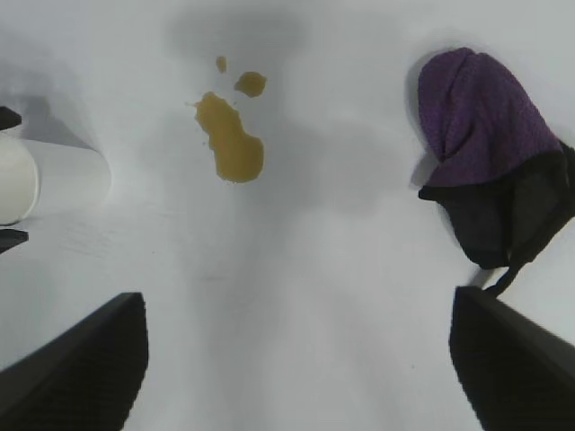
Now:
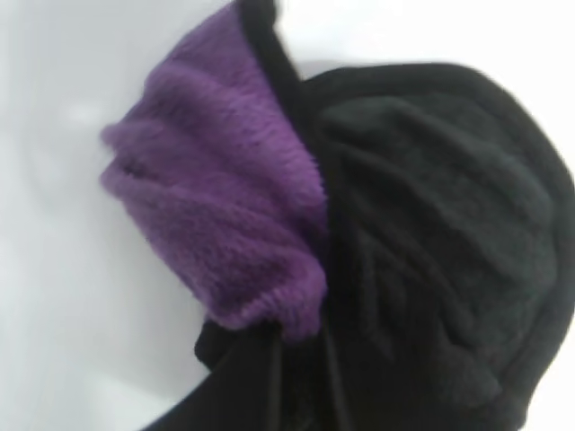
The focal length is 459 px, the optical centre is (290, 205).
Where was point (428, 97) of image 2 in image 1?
out of view
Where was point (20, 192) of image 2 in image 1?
[145, 52]
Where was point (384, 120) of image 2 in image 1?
out of view
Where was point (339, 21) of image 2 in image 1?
out of view
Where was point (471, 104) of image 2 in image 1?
out of view
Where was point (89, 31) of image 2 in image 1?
out of view
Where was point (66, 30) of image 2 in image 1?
out of view
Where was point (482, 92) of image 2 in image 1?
out of view
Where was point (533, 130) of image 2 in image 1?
out of view
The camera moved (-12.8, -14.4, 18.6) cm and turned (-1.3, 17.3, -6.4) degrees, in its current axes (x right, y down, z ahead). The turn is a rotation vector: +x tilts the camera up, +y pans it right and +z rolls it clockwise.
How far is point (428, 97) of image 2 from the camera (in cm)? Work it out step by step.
In image 1: out of view, so can't triangulate
Depth by eye ≈ 13.4 cm
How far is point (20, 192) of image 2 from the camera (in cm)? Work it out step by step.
In image 1: (145, 52)
Lens distortion: small
Corrected for the turn = (145, 52) rotated by (1.3, -17.3, 6.4) degrees = (-8, -11)
Shift in y = -11 - 192 = -203 px
Pixels from centre = -11 - 205 = -216 px
Depth = (focal length × move down - pixels from centre × move ahead) / shift = (459 × (-14.4) - (-216) × 18.6) / (-203) = (-6609.6 - (-4017.6)) / (-203) = -2592 / (-203) = 12.8 cm
